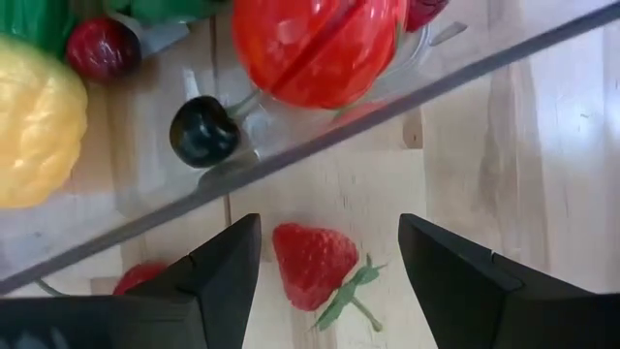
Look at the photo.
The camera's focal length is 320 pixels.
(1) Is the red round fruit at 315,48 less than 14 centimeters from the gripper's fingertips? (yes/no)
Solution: yes
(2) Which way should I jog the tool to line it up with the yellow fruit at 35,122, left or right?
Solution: left
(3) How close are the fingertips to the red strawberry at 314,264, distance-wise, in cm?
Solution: 1.9 centimeters
